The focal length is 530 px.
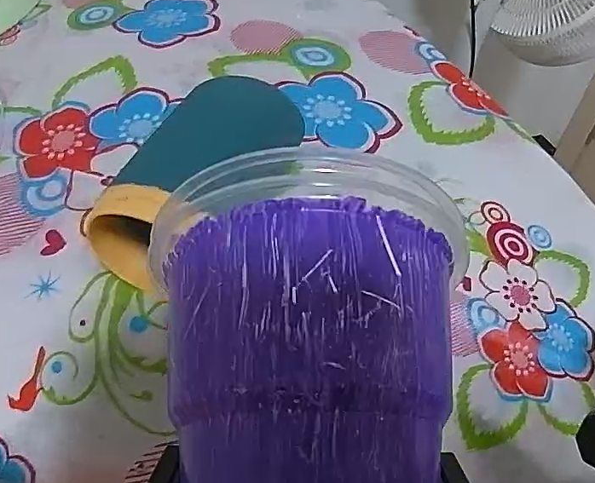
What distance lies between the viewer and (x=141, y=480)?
182 mm

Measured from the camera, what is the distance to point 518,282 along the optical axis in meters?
0.25

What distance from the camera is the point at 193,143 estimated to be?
0.22 m

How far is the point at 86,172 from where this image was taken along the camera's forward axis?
0.28 m

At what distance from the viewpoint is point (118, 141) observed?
11.72 inches

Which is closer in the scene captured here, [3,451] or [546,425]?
[3,451]

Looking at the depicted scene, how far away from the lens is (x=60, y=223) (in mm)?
258

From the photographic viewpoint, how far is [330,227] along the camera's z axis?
9.4 cm

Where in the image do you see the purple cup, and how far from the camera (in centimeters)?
(309, 384), 8.4 centimeters

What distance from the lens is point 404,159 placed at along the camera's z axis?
0.30 m

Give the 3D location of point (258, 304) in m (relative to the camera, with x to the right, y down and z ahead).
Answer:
(-0.007, 0.011, 0.090)

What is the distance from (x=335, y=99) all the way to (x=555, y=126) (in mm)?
1198

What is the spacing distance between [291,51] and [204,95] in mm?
146

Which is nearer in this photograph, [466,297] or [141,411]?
[141,411]

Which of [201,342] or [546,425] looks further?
[546,425]

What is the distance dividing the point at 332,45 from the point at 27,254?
259 millimetres

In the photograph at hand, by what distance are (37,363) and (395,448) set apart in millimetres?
184

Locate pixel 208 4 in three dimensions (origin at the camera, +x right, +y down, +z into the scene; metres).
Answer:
(-0.075, -0.204, 0.411)

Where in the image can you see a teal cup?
(205, 153)
